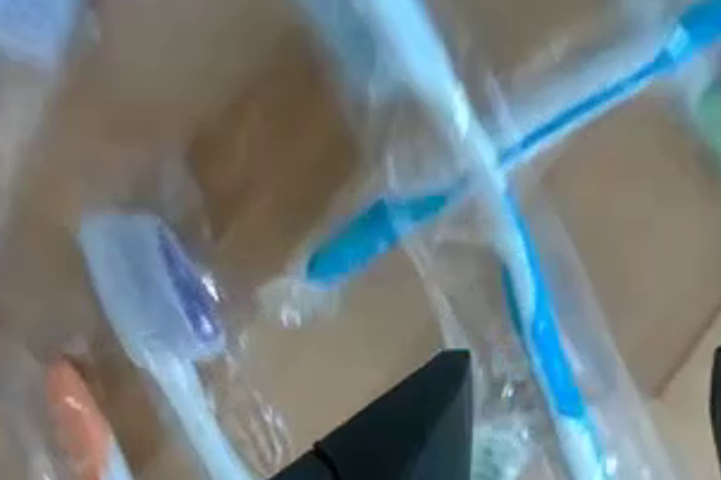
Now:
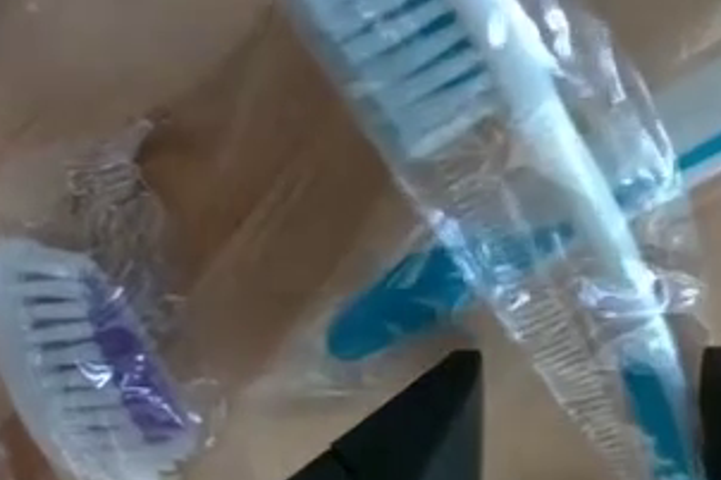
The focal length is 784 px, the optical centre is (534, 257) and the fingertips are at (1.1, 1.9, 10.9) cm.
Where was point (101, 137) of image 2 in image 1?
[164, 142]
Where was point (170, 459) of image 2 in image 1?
[209, 354]
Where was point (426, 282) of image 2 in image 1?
[374, 227]
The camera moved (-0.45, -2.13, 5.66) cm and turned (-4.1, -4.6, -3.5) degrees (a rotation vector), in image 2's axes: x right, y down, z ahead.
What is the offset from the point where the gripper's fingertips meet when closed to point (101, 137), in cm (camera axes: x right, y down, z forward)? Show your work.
Same point in image 1: (164, 142)
Lens distortion: small
With the camera's turn undone = (164, 142) rotated by (4.1, 4.6, 3.5) degrees = (243, 69)
Disparity in x = 243 - 101 = 142 px
Pixels from centre = 243 - 534 = -291 px
Depth = (focal length * move right - pixels from centre * move ahead) / disparity = (784 * (-0.45) - (-291) * 5.66) / 142 = (-352.8 - (-1647.06)) / 142 = 1294.26 / 142 = 9.1 cm
Right of the camera = (x - centre x) * depth / focal length = (101 - 534) * 9.1 / 784 = -5.0 cm
Down from the camera = (y - centre y) * depth / focal length = (137 - 257) * 9.1 / 784 = -1.4 cm
From the fingertips = (right, down, depth) - fingertips = (-5.0, -1.4, 9.1) - (1.1, 1.9, 10.9) = (-6.1, -3.3, -1.8) cm
Would closing now pinch that exact spot? no
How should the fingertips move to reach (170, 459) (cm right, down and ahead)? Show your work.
Same point in image 1: (209, 354)
Lens distortion: small
With the camera's turn undone = (209, 354) rotated by (4.1, 4.6, 3.5) degrees = (279, 278)
Disparity in y = 278 - 459 = -181 px
Pixels from centre = 278 - 257 = 21 px
Depth = (focal length * move down - pixels from centre * move ahead) / disparity = (784 * (-2.13) - 21 * 5.66) / (-181) = (-1669.92 - 118.86) / (-181) = -1788.78 / (-181) = 9.9 cm
Right of the camera = (x - centre x) * depth / focal length = (170 - 534) * 9.9 / 784 = -4.6 cm
Down from the camera = (y - centre y) * depth / focal length = (459 - 257) * 9.9 / 784 = 2.6 cm
From the fingertips = (right, down, depth) - fingertips = (-4.6, 2.6, 9.9) - (1.1, 1.9, 10.9) = (-5.7, 0.7, -1.0) cm
Would closing now pinch that exact spot? no
